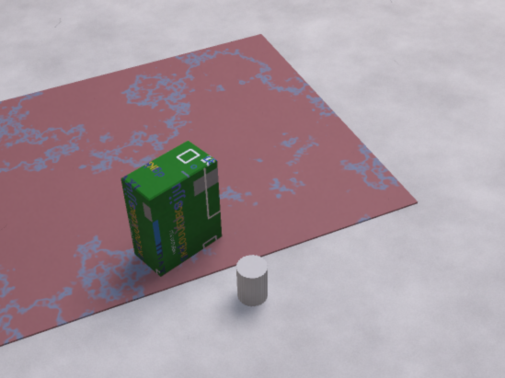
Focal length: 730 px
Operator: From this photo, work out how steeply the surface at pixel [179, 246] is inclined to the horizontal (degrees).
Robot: 90
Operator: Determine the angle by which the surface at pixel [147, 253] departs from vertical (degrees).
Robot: 0
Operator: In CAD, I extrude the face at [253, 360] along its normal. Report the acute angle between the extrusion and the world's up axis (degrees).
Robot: 0
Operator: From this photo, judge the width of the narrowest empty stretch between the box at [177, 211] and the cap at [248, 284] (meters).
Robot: 0.04
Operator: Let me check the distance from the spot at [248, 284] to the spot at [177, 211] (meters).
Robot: 0.06
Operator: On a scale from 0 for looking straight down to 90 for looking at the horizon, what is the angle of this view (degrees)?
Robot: 48
